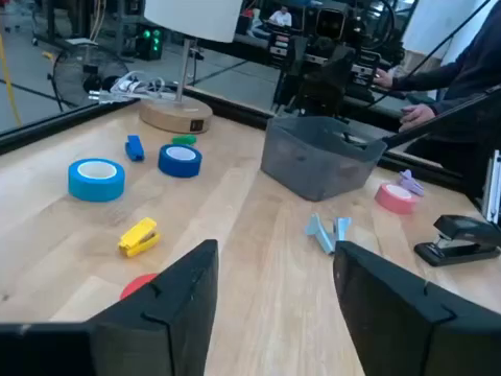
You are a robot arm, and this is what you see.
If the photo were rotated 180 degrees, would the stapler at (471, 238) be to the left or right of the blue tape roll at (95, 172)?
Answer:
left
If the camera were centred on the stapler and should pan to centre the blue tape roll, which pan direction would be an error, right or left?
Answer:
right
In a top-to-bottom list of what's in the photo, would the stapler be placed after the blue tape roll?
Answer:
yes
